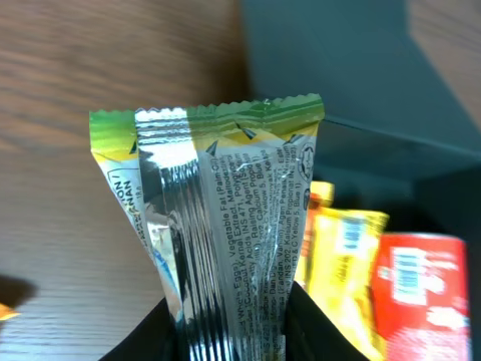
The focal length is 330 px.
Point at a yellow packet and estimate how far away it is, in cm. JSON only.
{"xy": [348, 229], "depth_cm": 24.1}
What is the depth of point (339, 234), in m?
0.24
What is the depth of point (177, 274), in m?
0.08
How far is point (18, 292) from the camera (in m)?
0.20
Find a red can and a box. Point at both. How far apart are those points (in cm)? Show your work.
Red can: pixel (419, 284), depth: about 22.2 cm
Box: pixel (406, 154), depth: about 24.3 cm
Difference in the image plane: about 9.1 cm
Depth difference = 24.3 - 22.2 = 2.1 cm
Total distance = sqrt(difference in the image plane^2 + depth difference^2) = sqrt(9.1^2 + 2.1^2) = 9.3 cm
